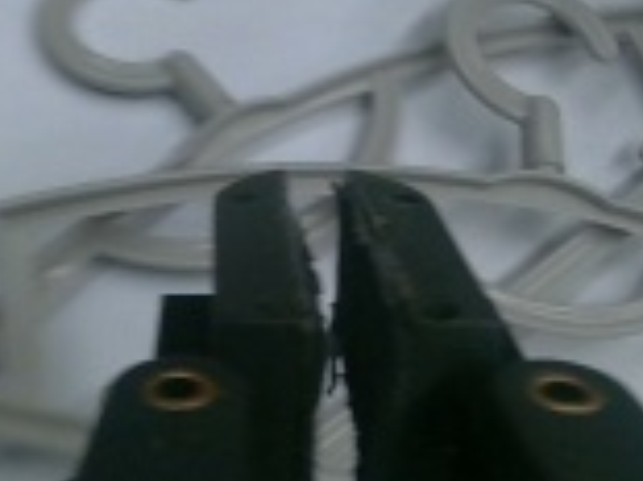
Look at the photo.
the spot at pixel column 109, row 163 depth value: 11 inches
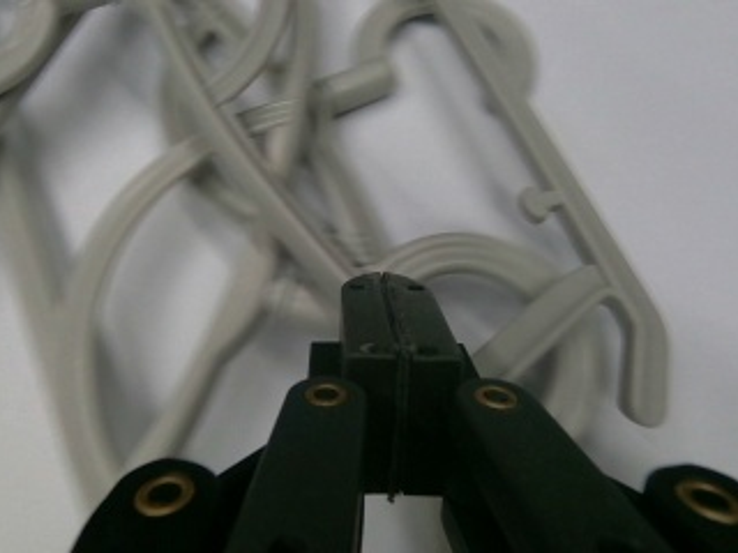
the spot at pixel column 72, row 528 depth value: 5 inches
